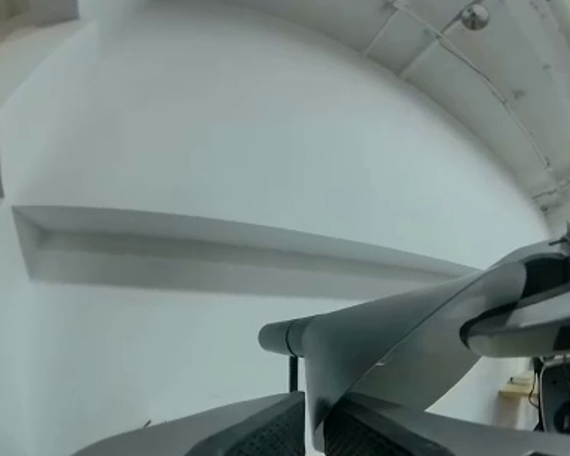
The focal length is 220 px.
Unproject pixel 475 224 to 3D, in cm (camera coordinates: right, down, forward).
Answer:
(110.5, -7.9, 106.8)

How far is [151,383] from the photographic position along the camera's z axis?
45.9 centimetres

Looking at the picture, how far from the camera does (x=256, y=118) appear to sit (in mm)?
771

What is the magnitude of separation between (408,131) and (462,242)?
2.259 feet

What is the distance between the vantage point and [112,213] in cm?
51.2

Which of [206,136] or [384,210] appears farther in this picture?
[384,210]

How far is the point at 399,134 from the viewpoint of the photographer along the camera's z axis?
3.629 ft

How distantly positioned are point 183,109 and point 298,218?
0.507m

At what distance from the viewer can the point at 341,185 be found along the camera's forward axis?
29.90 inches

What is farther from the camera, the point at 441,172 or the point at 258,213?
the point at 441,172

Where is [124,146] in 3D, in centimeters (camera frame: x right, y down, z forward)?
(-43.8, -23.8, 57.1)

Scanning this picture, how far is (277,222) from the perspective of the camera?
2.000 feet

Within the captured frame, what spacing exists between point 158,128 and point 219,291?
50.7cm

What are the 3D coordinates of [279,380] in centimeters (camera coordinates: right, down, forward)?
(-2.8, 43.7, 55.5)

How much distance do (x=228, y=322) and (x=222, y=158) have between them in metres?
0.463

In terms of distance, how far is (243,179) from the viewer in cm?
63.8

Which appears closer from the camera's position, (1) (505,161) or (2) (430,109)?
(2) (430,109)

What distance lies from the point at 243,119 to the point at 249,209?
1.135ft

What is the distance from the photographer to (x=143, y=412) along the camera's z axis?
41.6 cm

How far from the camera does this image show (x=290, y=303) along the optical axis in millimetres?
680

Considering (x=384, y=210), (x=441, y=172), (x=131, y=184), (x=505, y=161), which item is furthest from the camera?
(x=505, y=161)

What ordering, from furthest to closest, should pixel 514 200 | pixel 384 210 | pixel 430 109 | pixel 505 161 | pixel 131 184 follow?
pixel 505 161 > pixel 514 200 > pixel 430 109 > pixel 384 210 > pixel 131 184

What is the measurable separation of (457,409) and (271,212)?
1.275m
